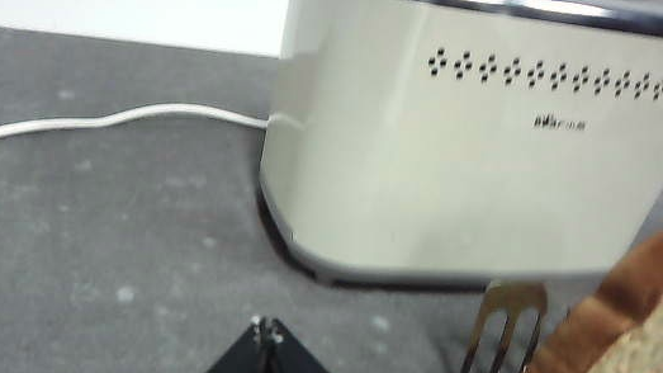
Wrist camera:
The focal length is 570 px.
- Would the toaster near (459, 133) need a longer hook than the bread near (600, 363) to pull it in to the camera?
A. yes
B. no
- A
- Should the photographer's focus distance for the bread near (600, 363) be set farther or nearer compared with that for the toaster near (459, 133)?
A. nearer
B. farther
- A
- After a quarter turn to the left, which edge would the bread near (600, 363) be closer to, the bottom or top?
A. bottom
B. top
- B
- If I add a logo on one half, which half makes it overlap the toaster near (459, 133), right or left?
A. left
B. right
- B
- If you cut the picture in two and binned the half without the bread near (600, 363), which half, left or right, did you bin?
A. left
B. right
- A
